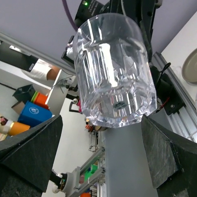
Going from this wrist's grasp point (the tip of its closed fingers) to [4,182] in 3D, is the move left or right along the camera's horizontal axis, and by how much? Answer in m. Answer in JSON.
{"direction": "left", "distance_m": 0.042}

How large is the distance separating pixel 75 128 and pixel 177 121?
303.8 cm

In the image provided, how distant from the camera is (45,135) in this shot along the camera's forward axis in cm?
11.0

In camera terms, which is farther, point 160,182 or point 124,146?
point 124,146

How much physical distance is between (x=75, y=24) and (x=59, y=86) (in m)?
0.811

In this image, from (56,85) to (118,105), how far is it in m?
0.965

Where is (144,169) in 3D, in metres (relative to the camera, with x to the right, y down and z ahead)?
(0.161, 0.251, 0.559)

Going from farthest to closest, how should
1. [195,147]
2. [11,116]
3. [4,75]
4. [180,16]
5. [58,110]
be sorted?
[4,75] → [11,116] → [58,110] → [180,16] → [195,147]

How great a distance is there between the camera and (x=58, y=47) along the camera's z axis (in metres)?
0.810

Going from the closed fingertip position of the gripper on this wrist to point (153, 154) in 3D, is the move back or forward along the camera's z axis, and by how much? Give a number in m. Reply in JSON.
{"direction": "back", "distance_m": 0.044}

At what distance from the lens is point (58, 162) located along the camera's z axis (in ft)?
9.315

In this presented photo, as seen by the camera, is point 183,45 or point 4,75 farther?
point 4,75

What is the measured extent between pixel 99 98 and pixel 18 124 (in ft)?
10.482

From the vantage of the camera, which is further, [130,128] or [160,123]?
[130,128]

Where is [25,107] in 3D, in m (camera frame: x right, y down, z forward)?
(-1.443, 0.167, 3.249)

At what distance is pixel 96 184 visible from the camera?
32.61 inches

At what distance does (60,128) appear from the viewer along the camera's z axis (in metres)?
0.141

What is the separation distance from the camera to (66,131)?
3270mm

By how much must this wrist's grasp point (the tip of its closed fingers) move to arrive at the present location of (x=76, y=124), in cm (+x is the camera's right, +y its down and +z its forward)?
(-46.8, 53.8, 332.5)

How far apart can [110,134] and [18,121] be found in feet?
9.131

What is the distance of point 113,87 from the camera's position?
130 mm

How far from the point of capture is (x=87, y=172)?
0.980 m

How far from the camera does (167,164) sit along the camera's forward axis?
80mm

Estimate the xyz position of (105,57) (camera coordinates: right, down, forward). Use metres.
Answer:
(0.006, -0.036, 0.140)

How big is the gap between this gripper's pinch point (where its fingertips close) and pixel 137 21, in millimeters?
143

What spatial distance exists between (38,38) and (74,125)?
2789 millimetres

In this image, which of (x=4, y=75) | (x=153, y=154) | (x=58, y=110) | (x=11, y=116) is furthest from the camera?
(x=4, y=75)
